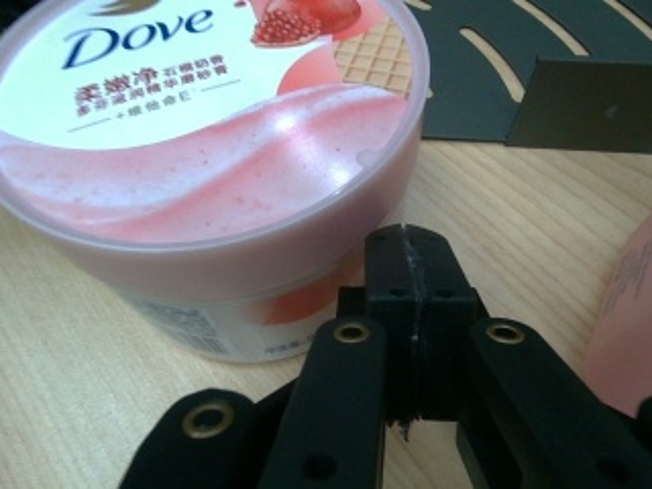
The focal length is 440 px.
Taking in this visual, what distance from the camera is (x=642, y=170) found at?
0.529ft

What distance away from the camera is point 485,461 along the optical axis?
67 mm

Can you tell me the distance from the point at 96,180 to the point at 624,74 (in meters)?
0.155

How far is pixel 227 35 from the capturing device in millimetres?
101

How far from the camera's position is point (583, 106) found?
150 mm

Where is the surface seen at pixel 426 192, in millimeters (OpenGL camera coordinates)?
(38, 19, -162)

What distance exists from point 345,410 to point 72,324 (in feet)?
0.399

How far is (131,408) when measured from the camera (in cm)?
13.1

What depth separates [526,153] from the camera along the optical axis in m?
0.168

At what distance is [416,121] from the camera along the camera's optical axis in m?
0.087

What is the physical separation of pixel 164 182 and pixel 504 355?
0.064 metres

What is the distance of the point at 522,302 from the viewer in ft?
0.451

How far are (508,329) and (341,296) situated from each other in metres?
0.033

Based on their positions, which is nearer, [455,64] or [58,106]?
[58,106]

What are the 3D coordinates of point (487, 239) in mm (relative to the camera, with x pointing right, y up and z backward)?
(56, 2, -150)

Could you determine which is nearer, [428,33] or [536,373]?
[536,373]

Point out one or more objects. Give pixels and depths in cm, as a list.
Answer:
- pink Dove tub (202, 153): 8.4 cm

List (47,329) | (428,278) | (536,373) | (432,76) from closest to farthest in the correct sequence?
(536,373), (428,278), (47,329), (432,76)
